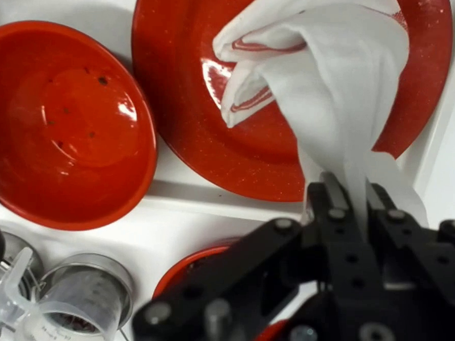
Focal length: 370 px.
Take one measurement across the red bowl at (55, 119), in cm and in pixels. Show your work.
True size ≈ 16.0 cm
Opposite edges: (23, 21), (88, 228)
Size in the image = √((88 − 23)² + (228 − 21)²) = 217 px
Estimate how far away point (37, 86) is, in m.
0.32
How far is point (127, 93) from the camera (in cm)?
32.4
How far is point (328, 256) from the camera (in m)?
0.10
